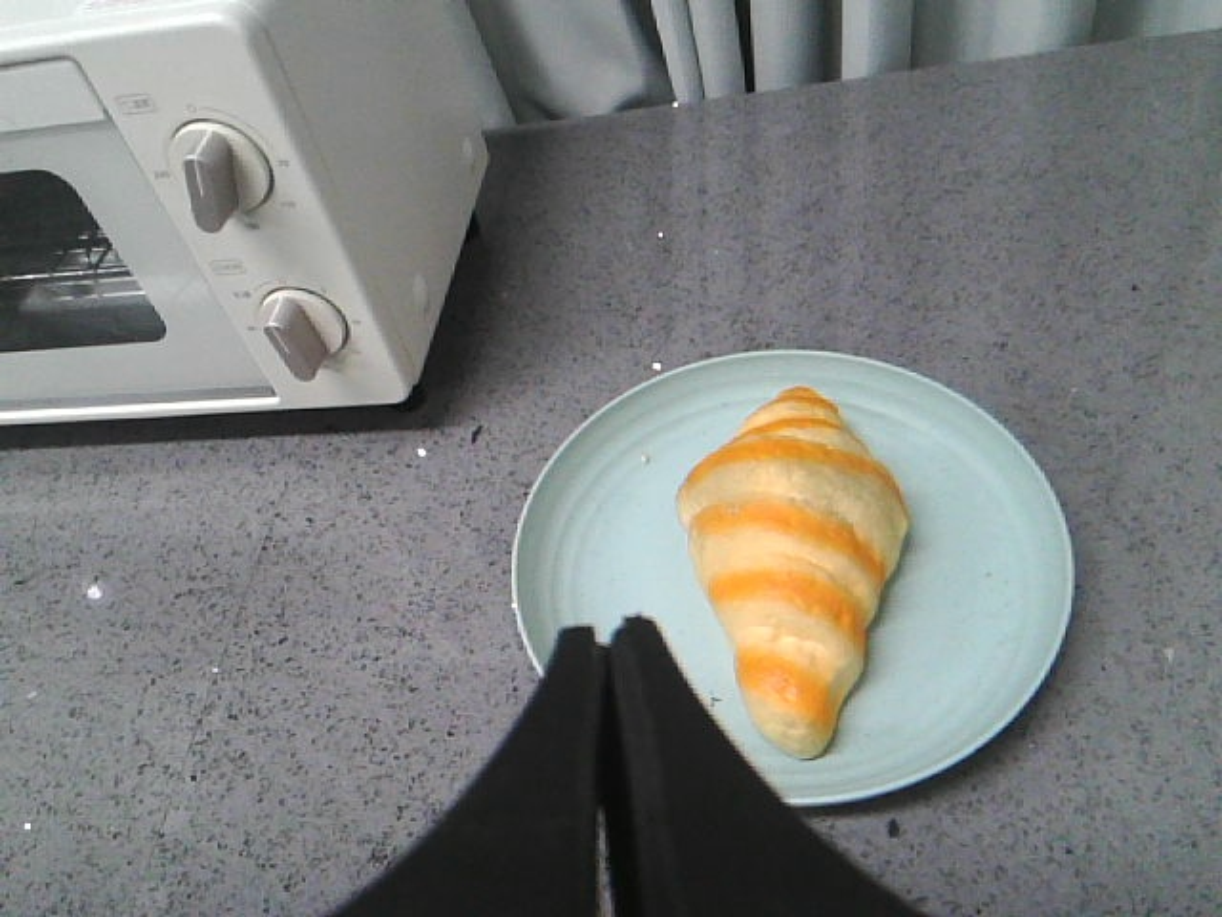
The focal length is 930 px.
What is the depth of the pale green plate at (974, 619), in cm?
34.6
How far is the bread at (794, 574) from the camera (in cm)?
33.9
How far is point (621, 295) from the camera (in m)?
0.498
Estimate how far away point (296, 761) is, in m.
0.342
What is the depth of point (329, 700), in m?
0.358
